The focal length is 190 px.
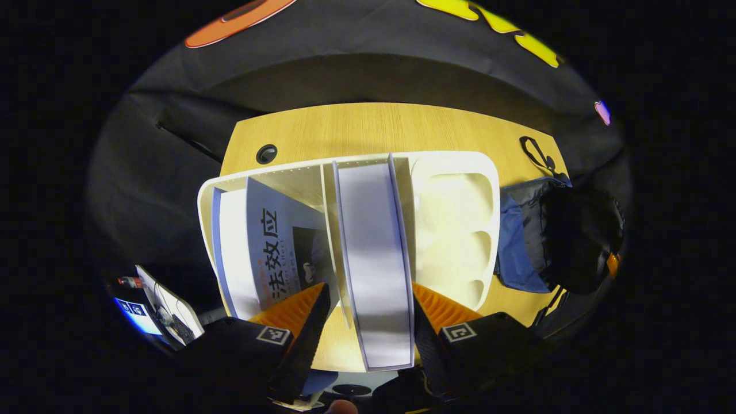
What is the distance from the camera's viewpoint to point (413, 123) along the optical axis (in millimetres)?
363

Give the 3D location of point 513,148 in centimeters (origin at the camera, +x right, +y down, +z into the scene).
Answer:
(41.3, -19.5, 36.3)

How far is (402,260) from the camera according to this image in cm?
10.7

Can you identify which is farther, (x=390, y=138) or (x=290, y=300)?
(x=390, y=138)

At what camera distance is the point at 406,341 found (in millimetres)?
95

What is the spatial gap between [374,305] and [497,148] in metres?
0.492

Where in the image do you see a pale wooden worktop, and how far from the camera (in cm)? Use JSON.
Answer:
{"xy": [368, 123], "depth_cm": 35.9}

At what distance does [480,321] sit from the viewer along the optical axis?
0.063 m

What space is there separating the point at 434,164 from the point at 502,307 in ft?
1.457

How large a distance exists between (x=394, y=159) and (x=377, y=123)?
260mm

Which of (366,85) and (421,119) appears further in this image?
(421,119)

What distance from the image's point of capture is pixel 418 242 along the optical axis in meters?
0.157

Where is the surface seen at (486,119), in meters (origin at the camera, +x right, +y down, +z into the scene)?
(0.337, -0.290, 0.374)

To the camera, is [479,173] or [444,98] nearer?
[479,173]

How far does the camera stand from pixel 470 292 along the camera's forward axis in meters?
0.169

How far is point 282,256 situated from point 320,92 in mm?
398

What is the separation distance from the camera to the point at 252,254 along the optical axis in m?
0.091

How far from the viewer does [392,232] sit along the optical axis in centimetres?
11.0
